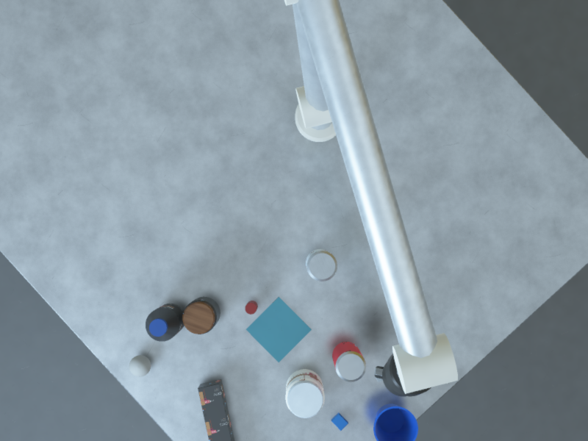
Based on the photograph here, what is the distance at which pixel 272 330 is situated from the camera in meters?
1.599

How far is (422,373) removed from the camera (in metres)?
1.167

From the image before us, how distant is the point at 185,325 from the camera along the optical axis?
1.503 m

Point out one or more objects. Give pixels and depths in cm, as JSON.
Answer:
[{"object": "tile", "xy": [278, 329], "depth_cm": 159.9}, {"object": "ball", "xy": [140, 365], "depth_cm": 156.2}]

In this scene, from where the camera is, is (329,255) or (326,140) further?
(326,140)

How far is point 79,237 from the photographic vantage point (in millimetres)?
1604

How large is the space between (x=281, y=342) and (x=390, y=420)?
0.828ft

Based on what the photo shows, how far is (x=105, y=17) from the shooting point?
160.8 cm

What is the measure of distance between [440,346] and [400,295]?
9.6 cm

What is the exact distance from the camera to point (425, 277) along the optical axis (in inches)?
63.11

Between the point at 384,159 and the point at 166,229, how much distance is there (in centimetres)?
61.2

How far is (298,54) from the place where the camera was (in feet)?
5.273

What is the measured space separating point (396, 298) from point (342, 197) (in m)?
0.479

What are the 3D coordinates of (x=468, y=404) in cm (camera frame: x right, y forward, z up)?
(46.1, 224.9, -48.6)

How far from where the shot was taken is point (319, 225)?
63.15 inches

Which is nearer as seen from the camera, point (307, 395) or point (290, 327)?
point (307, 395)

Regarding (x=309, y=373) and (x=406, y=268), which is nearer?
(x=406, y=268)

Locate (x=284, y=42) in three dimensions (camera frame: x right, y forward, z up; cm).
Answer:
(-1.9, 160.8, 33.6)
